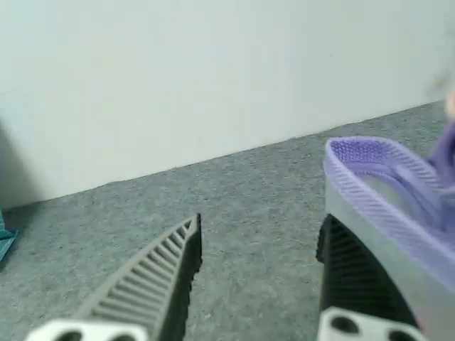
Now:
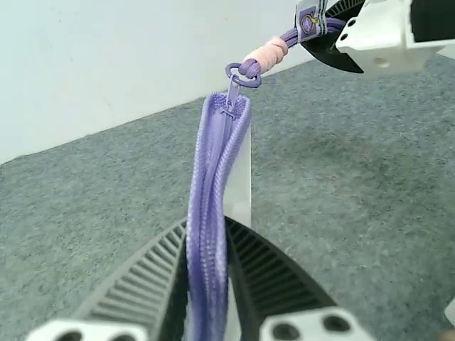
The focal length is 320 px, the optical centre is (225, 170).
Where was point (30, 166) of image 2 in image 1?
[119, 193]
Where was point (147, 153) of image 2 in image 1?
[231, 194]
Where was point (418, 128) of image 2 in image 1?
out of view
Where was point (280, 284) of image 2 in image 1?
on the gripper
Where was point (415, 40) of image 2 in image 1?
out of view
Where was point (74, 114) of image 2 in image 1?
[165, 146]
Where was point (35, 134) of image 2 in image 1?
[128, 162]
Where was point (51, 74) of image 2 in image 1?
[150, 106]
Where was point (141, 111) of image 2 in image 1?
[230, 147]
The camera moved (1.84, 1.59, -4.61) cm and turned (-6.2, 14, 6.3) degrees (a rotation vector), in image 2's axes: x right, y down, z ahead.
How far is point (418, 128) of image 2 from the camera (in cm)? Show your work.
Match in image 1: out of view, so can't triangulate
Estimated depth ≈ 48.9 cm
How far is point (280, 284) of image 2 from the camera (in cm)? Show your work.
Match in image 1: it moves with the camera, so can't triangulate
Estimated depth ≈ 9.2 cm
